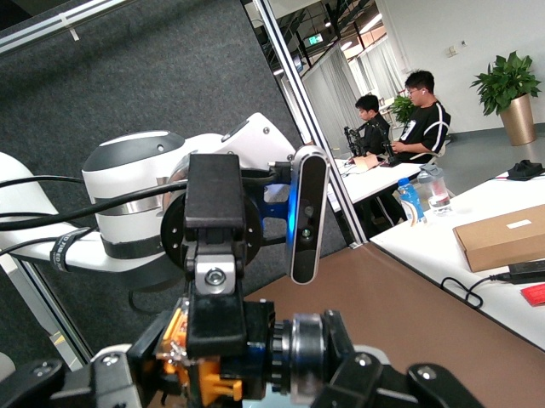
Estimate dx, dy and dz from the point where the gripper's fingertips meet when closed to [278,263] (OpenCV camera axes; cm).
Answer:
(2.4, 17.8, 120.3)

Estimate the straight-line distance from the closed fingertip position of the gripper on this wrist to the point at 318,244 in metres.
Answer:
0.073

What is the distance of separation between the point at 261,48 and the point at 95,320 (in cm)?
126.0

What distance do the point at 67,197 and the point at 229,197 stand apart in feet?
4.333

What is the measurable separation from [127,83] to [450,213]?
4.326ft

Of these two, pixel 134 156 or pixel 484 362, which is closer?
pixel 134 156

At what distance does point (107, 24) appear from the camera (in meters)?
1.202

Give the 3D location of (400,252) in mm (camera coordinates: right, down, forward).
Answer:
(436, 161, 1140)

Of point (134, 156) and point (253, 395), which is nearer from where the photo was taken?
point (253, 395)

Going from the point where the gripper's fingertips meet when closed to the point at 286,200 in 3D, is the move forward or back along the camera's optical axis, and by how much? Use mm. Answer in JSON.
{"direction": "forward", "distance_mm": 66}

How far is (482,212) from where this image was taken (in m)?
1.156

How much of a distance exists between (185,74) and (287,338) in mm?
1309

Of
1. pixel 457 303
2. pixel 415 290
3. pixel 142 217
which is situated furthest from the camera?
pixel 415 290

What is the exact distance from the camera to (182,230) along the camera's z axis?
22.7cm

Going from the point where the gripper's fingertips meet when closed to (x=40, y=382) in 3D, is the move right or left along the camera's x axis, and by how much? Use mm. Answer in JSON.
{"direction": "left", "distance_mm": 59}

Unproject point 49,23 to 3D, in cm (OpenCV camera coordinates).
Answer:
(-76.1, -61.8, 110.5)

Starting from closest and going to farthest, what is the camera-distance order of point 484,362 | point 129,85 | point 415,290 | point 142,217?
point 142,217
point 484,362
point 415,290
point 129,85

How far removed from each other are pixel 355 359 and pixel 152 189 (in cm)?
17.4

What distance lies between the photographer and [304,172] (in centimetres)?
19.6

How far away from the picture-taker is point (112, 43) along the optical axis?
121.1cm

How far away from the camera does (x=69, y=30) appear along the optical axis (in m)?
1.146

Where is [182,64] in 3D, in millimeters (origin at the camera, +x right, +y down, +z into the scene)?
(-352, -542, 1253)

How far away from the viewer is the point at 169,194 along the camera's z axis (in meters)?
0.246

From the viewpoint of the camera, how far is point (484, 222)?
38.38 inches

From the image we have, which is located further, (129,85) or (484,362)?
(129,85)

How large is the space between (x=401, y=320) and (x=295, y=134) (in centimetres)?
80.7

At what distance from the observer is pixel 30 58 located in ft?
3.835
